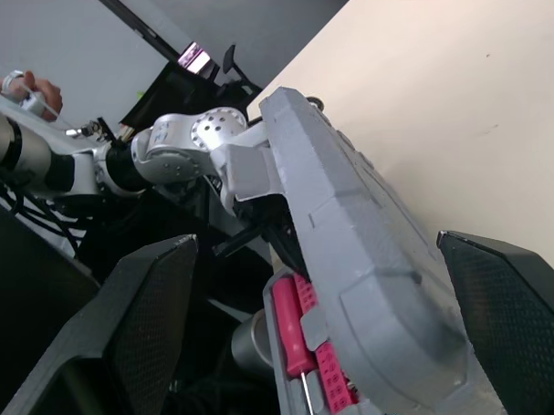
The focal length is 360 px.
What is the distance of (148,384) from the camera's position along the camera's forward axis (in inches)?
2.64

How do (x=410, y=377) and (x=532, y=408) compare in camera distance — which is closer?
(x=532, y=408)

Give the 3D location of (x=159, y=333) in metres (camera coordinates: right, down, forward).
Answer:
(-0.024, 0.025, 0.072)

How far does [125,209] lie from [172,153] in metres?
0.121

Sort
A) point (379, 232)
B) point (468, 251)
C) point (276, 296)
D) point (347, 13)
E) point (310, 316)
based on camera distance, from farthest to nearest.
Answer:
point (347, 13) > point (276, 296) > point (310, 316) > point (379, 232) > point (468, 251)

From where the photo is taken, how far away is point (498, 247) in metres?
0.076

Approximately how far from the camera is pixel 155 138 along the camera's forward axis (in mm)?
346

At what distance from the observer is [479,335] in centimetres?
8.0

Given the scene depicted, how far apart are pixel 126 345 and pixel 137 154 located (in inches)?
12.88

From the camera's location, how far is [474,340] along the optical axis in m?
0.082

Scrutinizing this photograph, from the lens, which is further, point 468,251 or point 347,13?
point 347,13

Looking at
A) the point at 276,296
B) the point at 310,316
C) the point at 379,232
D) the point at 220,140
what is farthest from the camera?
the point at 220,140

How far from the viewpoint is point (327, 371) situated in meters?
0.227

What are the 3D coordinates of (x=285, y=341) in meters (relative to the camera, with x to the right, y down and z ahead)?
(0.006, 0.098, 0.261)

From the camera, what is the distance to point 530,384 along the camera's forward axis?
0.064 meters

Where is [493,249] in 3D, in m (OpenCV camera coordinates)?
(0.046, 0.009, 0.075)

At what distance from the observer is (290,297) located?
28.4cm

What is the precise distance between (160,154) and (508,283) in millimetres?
325

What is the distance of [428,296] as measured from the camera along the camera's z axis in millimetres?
92

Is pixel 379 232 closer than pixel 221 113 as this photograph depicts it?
Yes

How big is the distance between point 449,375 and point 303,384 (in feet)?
0.562

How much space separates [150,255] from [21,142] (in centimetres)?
32.7

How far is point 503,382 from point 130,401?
72mm
